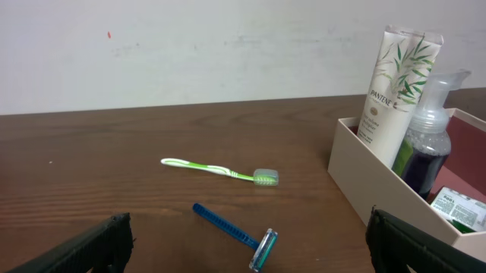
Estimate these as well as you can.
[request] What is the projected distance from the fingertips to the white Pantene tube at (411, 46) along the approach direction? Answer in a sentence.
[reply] That'd be 179 mm.
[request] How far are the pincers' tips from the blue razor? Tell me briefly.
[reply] Something like 183 mm.
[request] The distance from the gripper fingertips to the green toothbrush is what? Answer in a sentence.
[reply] The green toothbrush is 264 mm away.
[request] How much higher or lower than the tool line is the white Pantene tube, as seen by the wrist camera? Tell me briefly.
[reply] Looks like 47 mm up.
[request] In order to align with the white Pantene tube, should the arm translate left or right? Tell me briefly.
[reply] My answer: right.
